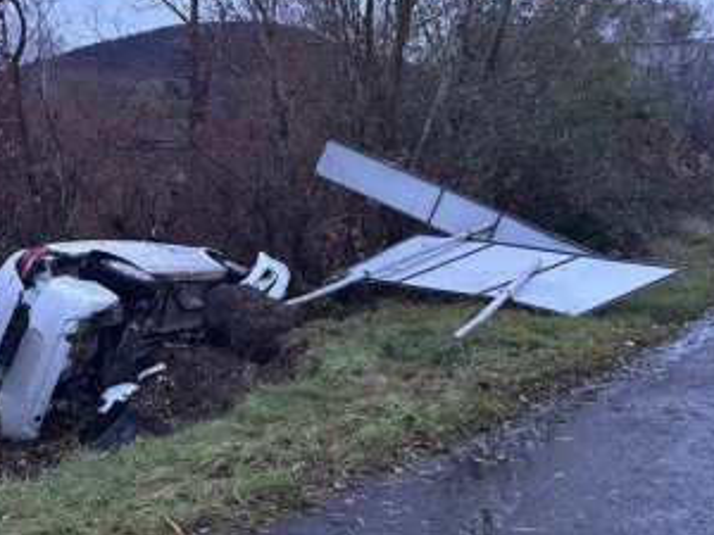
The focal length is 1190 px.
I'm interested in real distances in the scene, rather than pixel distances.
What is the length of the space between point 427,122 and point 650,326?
4.01 meters

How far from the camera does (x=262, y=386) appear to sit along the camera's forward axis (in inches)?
346

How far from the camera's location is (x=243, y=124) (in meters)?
12.9

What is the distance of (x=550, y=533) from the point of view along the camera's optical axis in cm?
569

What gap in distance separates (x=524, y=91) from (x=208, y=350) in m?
7.23

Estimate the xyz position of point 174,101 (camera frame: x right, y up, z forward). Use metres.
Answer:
(-1.99, 1.82, 12.81)

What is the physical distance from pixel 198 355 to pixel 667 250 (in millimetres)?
10270

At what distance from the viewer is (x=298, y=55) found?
1373 cm

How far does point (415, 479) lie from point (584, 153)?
10.9 meters

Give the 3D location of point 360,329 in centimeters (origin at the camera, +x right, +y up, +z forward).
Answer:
(2, -54, 1067)

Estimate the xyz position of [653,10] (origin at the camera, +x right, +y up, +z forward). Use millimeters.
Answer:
(4619, 4063, 19297)

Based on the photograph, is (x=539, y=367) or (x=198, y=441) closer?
(x=198, y=441)

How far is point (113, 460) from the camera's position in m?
6.52

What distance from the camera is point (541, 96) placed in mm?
15564

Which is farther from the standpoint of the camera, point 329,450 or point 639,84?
point 639,84

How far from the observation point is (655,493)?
641 centimetres

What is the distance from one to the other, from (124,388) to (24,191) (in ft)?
9.00

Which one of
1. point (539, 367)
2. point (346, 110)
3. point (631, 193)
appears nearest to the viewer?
point (539, 367)

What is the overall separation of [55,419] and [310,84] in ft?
21.5

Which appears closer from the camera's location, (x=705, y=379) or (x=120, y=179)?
(x=705, y=379)

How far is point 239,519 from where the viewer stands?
18.1 ft

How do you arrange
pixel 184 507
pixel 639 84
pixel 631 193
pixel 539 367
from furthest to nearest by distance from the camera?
pixel 639 84
pixel 631 193
pixel 539 367
pixel 184 507

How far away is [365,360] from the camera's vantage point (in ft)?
29.7
